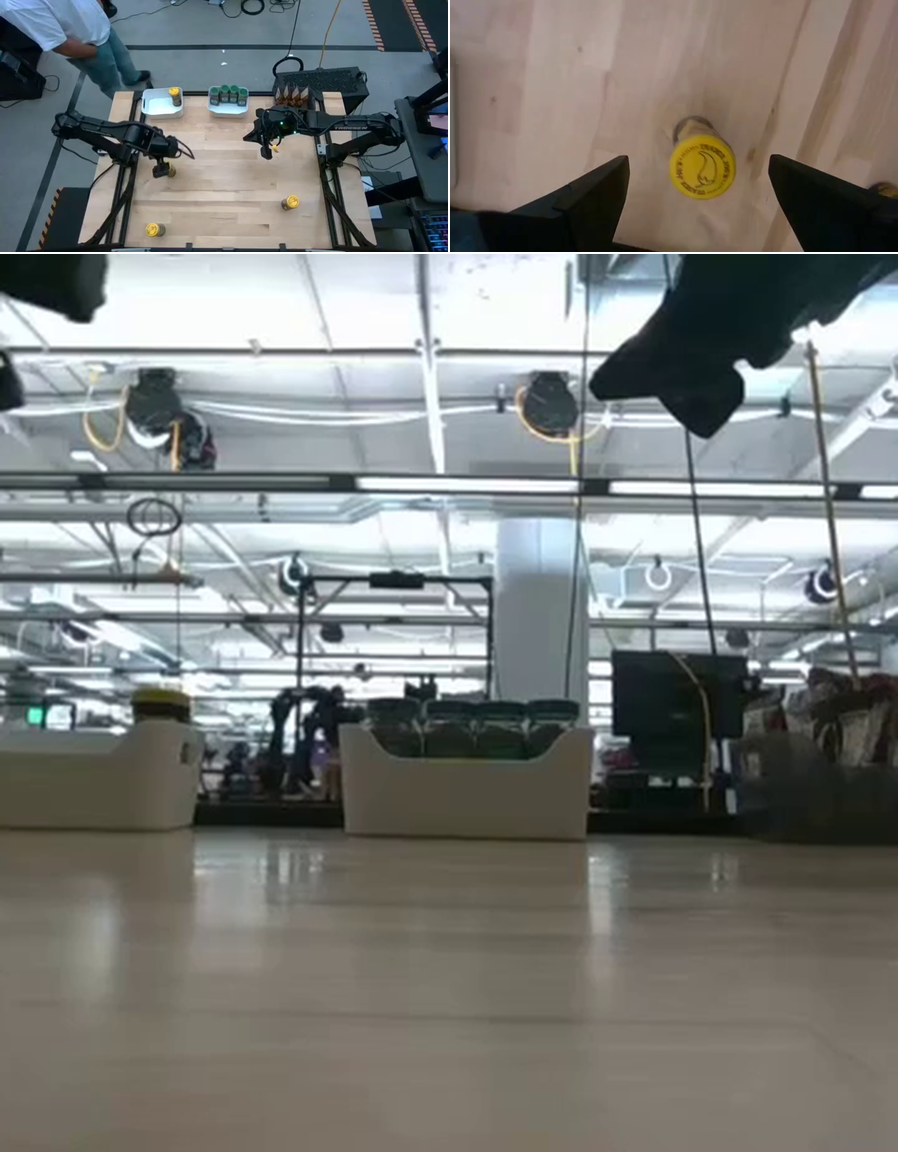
fingertip-to-upright yellow-lidded jar located at (x=702, y=168) lateral offset ... Right by 0.009 metres
remaining end effector advance to the upright yellow-lidded jar located at (x=702, y=168) ... 0.043 metres
